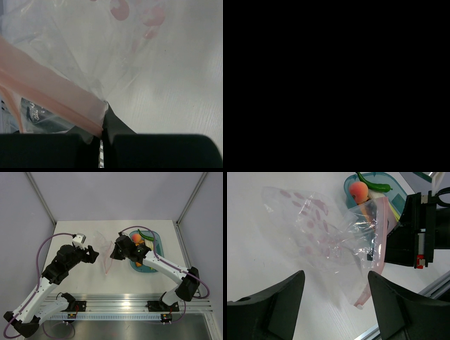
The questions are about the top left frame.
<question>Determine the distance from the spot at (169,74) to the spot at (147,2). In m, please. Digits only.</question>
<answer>0.139</answer>
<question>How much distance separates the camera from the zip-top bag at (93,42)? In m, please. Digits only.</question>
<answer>0.380</answer>
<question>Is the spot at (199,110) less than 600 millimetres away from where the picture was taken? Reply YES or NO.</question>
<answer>YES</answer>
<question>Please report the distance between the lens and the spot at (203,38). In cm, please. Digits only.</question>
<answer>28.0</answer>
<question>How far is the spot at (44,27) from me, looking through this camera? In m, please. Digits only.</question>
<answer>0.422</answer>
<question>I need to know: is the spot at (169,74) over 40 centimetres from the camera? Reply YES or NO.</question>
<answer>NO</answer>
